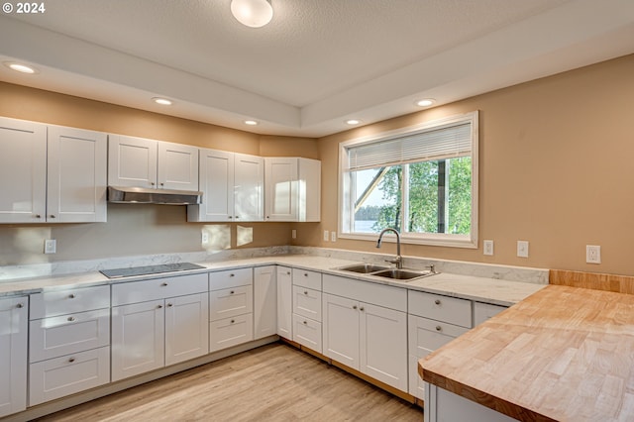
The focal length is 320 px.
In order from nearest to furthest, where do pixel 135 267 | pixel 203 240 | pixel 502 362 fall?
pixel 502 362, pixel 135 267, pixel 203 240

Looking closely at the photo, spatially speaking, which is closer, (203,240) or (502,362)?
(502,362)

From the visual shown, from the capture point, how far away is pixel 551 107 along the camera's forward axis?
2.27 m

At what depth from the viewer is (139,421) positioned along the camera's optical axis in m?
2.17

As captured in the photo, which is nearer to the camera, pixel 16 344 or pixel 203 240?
pixel 16 344

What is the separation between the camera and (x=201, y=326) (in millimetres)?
2930

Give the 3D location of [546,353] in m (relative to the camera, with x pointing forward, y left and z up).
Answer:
(1.13, -0.80, -0.50)

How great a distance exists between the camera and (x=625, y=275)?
1971mm

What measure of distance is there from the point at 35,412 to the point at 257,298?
1779 millimetres

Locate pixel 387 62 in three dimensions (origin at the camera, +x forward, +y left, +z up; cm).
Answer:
(262, -57, 120)

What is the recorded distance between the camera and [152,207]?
315cm

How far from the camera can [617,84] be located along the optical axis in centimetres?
202

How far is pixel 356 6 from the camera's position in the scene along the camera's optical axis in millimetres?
1925

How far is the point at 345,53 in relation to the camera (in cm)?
247

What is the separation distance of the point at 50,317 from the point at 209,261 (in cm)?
147

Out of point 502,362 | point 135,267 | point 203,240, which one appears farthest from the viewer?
point 203,240

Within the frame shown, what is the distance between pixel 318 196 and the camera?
3994mm

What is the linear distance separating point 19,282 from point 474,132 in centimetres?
362

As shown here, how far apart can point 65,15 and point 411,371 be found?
326 centimetres

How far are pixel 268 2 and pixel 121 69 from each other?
1.38 m

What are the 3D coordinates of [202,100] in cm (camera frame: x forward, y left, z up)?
(291, 103, 99)

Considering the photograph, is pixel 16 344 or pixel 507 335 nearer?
pixel 507 335

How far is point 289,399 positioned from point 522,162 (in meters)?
2.48
